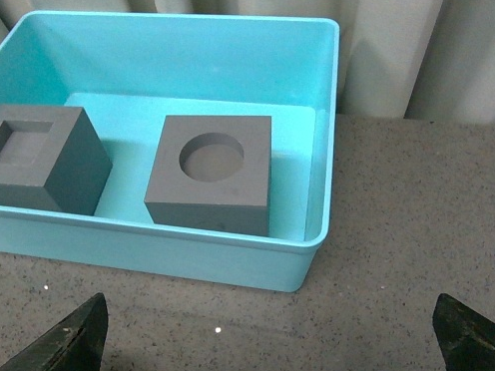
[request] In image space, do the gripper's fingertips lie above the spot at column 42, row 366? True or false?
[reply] True.
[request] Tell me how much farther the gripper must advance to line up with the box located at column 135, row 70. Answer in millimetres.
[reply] 385 millimetres or so.
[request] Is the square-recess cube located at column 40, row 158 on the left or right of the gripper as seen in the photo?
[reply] The square-recess cube located at column 40, row 158? left.
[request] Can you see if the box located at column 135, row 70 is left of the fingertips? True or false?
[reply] true
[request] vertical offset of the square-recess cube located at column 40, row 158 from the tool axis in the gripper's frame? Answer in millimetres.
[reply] Go 50 millimetres down.
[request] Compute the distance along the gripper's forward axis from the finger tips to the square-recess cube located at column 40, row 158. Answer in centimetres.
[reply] Close to 22.3 centimetres.
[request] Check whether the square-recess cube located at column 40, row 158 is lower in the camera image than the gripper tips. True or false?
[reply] False.
